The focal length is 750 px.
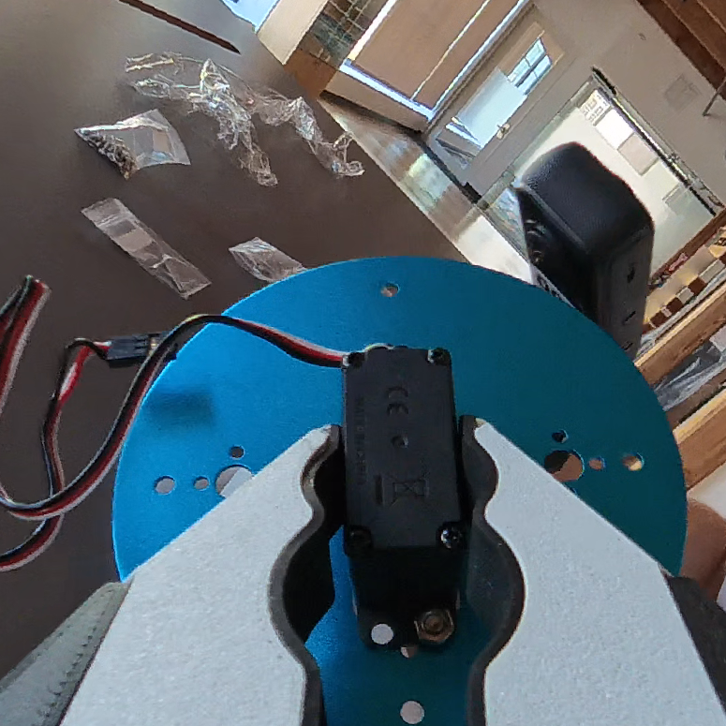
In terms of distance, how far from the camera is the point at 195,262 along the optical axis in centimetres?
45.9

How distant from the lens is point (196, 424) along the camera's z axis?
166 millimetres

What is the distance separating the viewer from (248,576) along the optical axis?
0.09 metres

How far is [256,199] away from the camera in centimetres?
61.8

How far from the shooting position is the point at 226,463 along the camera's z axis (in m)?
0.16

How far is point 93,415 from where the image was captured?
293 millimetres

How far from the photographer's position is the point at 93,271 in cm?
37.6
